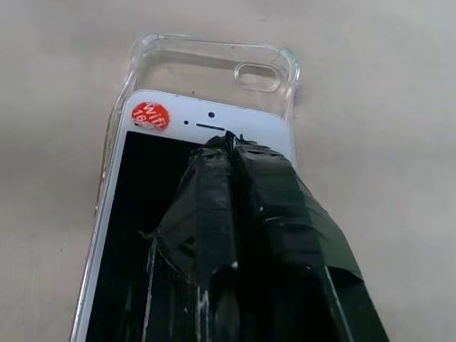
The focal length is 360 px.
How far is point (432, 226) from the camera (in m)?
0.11
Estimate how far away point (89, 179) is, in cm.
10.1
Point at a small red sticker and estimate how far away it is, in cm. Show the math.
Position in the image: (148, 114)
Endpoints: (132, 112), (169, 118)
Size in the image = sqrt((169 - 132)**2 + (118 - 112)**2) = 37 px
Physical size ~ 1.1 cm
Depth = focal length * physical size / size in the image = 360 * 1.1 / 37 = 10.7 cm
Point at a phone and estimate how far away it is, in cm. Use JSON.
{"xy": [164, 126], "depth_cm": 10.3}
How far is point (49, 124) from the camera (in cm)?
10.3
